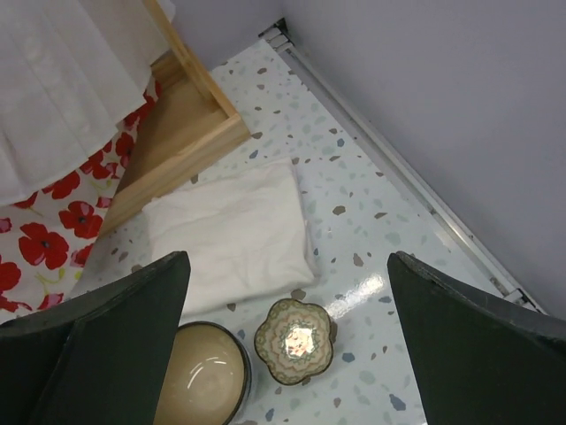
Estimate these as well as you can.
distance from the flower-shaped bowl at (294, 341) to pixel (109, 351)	35.9 centimeters
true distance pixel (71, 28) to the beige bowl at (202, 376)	43.0 centimeters
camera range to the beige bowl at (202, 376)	42.3 centimeters
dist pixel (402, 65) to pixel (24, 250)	49.2 centimeters
